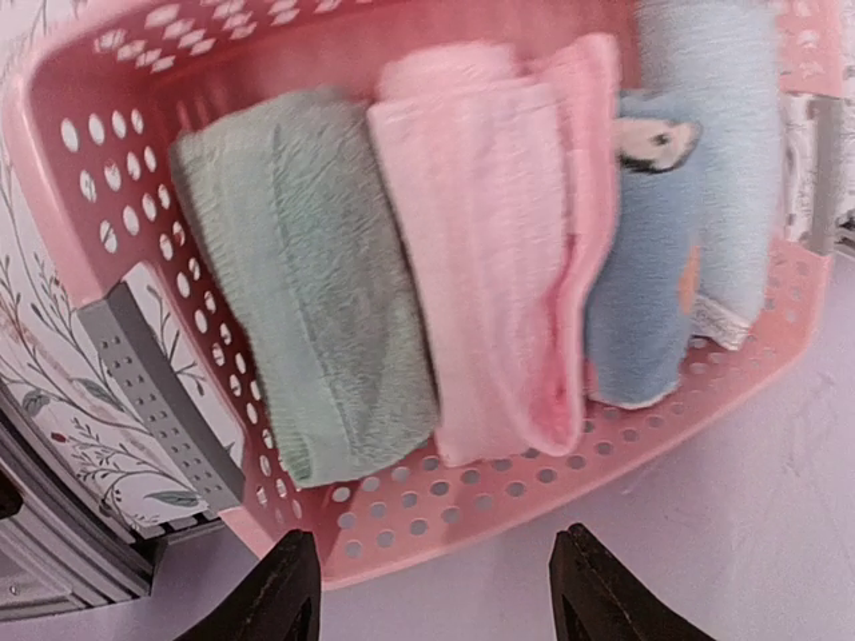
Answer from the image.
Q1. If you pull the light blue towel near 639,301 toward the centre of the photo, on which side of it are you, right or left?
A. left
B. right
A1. A

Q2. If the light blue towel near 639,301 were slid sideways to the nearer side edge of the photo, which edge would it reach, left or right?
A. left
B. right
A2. B

